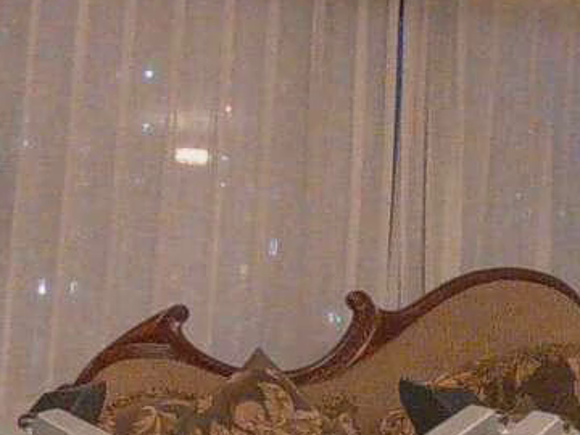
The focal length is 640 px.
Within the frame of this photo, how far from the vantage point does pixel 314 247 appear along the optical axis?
8.619 feet

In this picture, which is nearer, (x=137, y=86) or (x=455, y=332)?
(x=455, y=332)

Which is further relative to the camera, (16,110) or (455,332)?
(16,110)

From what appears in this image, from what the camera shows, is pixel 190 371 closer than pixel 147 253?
Yes

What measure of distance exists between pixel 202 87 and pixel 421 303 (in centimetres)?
122.5

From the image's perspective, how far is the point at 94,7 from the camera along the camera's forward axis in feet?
8.315

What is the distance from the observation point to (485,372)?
5.984 feet

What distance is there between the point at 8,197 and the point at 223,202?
0.850 metres

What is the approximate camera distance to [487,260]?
9.104 ft

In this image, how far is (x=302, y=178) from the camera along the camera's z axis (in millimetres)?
2636

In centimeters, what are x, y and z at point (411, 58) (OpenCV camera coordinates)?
(51.0, -67.5, 281.4)

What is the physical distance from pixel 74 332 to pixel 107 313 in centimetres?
14.7

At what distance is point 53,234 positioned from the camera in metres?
2.433

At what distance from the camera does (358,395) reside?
75.24 inches

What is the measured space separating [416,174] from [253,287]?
0.844m

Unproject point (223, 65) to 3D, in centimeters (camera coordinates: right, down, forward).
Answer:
(-27.7, -62.0, 261.1)

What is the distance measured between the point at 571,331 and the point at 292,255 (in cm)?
103.8

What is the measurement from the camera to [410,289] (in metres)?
2.708

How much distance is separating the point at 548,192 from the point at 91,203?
1940mm

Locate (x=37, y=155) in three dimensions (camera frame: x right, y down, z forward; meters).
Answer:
(-1.001, -0.247, 2.444)

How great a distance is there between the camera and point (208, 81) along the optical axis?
8.510 ft
